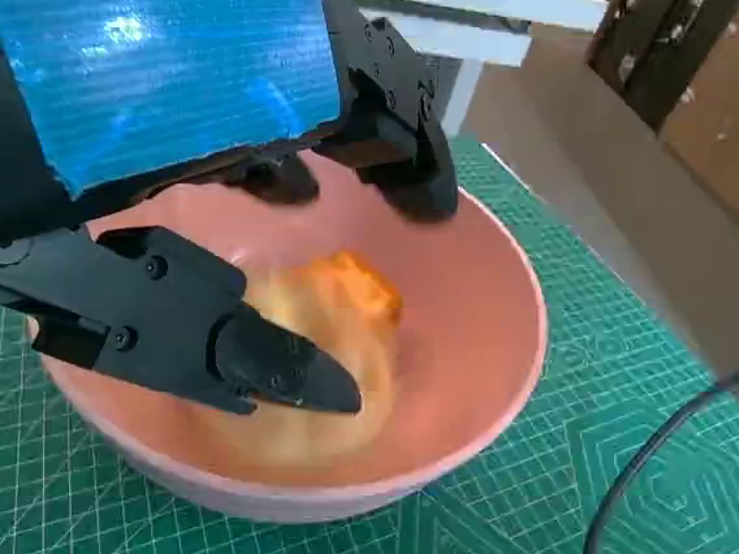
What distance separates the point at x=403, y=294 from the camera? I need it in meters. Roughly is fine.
Maybe 0.26 m.
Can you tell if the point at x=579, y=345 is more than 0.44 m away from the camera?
no
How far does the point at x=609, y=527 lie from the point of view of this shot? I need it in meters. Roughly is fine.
Around 0.25 m.
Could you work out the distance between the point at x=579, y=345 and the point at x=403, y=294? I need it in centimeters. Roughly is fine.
My estimate is 14 cm.
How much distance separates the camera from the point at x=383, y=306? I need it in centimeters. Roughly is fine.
The camera is 24 cm from the point at x=383, y=306.
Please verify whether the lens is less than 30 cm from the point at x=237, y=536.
yes
